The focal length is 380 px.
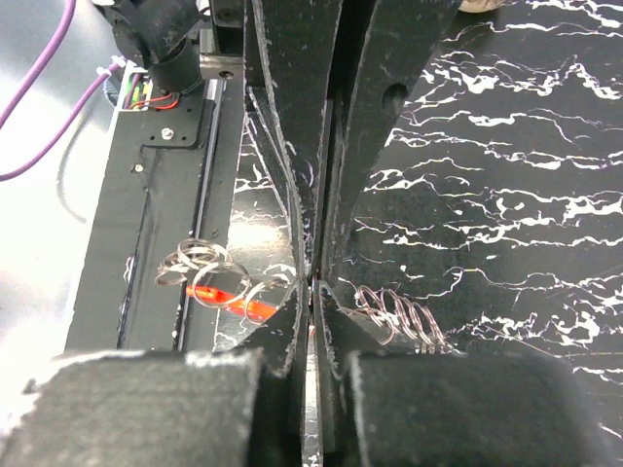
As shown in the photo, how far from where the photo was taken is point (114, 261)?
427 millimetres

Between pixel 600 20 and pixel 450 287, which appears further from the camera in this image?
pixel 600 20

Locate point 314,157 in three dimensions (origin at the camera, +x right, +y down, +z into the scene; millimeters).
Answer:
(0, -25, 117)

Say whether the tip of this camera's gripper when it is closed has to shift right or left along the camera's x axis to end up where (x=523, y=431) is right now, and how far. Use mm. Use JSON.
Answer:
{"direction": "right", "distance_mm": 19}

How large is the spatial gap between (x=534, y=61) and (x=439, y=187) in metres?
0.215

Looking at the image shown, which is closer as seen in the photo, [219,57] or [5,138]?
[219,57]

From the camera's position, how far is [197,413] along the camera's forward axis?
1.65 inches

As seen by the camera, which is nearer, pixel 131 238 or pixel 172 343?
pixel 172 343

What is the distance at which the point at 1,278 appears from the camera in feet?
1.420

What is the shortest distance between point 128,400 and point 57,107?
23.32 inches

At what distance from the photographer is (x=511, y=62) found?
1.556ft

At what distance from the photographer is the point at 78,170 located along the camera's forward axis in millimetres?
467

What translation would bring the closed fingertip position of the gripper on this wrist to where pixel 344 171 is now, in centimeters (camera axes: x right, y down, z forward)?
(1.1, -4.0, -2.7)

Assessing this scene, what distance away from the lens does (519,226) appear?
0.416 meters

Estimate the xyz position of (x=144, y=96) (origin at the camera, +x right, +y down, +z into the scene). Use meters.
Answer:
(-0.222, -0.183, 0.491)

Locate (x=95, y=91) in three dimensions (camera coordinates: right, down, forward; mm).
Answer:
(-289, -192, 498)

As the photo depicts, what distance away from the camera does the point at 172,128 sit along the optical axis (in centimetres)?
46.4

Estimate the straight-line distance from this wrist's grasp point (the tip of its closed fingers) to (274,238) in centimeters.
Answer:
28.3

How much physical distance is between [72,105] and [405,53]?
53.8 cm

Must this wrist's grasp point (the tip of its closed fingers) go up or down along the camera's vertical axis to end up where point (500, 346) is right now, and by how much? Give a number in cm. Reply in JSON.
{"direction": "down", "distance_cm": 9.1}

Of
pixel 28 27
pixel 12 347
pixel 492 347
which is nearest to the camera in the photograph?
pixel 492 347

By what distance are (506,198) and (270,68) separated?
400mm

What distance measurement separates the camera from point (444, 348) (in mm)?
380

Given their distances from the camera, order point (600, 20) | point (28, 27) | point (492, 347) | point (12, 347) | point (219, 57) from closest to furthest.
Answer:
point (219, 57) → point (492, 347) → point (12, 347) → point (600, 20) → point (28, 27)

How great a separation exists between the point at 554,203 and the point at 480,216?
0.277ft

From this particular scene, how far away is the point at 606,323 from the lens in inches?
15.07

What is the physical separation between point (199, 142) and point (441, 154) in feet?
0.952
